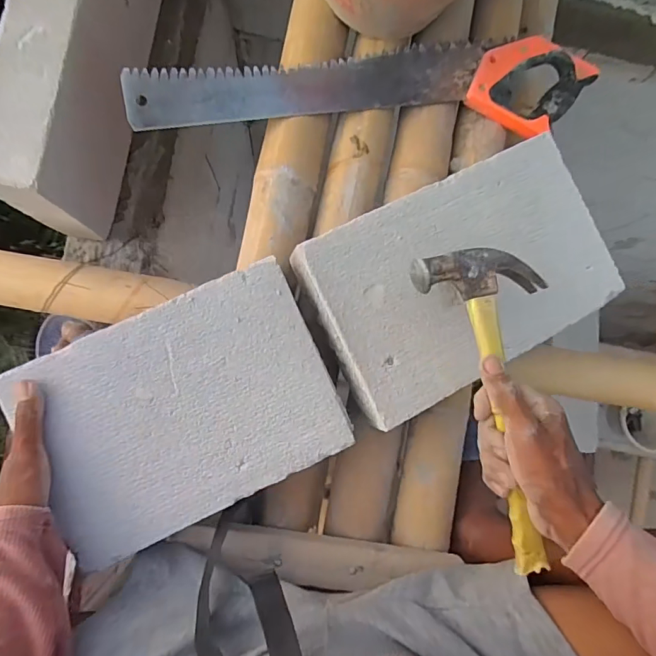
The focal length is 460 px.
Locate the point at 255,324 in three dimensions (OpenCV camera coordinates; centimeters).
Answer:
(-6.9, -0.3, 43.3)

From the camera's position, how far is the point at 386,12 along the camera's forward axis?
1.571 feet

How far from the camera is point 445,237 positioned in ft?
1.524

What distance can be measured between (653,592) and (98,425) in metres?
0.445

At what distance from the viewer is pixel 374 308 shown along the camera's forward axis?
444 millimetres

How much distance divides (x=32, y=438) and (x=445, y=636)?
1.250 ft

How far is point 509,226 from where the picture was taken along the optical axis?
48.0 cm

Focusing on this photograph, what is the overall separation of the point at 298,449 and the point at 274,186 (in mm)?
288

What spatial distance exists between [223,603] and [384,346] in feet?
0.891

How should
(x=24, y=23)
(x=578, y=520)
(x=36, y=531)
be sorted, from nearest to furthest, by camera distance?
(x=578, y=520), (x=36, y=531), (x=24, y=23)

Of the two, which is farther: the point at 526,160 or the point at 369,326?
the point at 526,160

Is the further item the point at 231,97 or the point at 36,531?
the point at 231,97

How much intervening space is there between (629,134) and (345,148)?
971 millimetres

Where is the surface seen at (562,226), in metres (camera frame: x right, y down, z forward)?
(0.250, -0.108, 0.484)

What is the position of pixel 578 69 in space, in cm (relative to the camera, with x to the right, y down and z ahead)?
(31.1, -32.2, 56.6)

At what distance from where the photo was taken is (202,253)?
69.9cm

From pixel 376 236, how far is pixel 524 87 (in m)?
0.447

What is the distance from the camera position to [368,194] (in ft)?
1.780

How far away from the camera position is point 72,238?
0.654 meters

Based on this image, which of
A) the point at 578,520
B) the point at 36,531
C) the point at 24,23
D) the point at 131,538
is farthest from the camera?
the point at 24,23

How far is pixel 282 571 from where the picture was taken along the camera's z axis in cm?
47.5

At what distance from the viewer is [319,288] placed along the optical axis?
437mm

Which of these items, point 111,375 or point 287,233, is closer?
point 111,375
